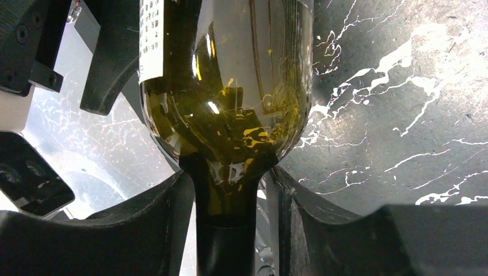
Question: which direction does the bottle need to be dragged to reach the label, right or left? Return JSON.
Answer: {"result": "left"}

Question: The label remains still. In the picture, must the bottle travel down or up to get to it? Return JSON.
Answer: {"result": "up"}

